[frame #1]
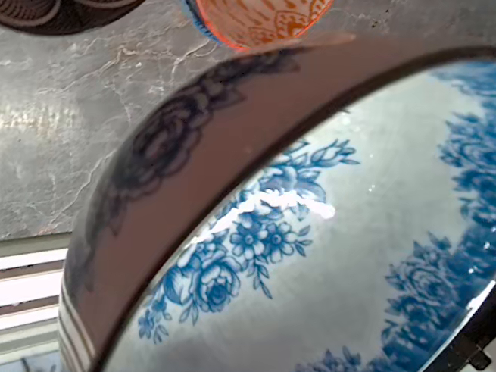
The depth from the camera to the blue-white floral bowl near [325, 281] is 17.2 cm.
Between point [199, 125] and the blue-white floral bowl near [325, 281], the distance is 9.8 cm.
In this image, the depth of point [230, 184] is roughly 7.4 cm.
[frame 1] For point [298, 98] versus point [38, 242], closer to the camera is point [298, 98].
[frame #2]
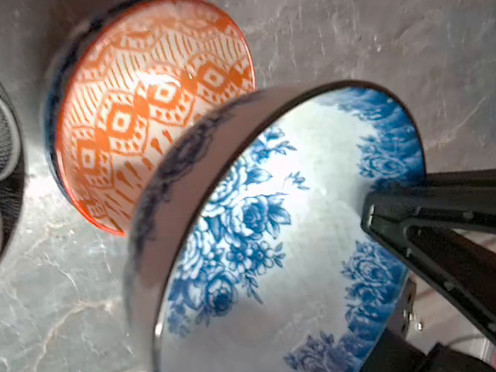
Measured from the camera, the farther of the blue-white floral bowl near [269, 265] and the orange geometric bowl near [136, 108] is the orange geometric bowl.
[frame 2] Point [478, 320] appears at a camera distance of 20.1 cm.
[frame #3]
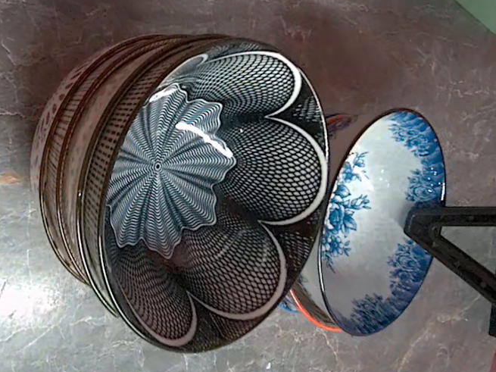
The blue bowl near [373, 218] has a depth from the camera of 37.2 cm.
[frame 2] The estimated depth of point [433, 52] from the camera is 52.5 cm.
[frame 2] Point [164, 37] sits 27.8 cm from the camera.
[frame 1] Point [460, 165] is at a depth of 14.6 cm.
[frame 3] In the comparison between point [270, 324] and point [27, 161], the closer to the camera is point [27, 161].
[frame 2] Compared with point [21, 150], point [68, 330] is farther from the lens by 18.1 cm.
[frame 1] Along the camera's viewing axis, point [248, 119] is 8.2 cm out.
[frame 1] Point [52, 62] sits 27.9 cm from the camera.
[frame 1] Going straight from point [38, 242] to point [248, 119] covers 29.5 cm.
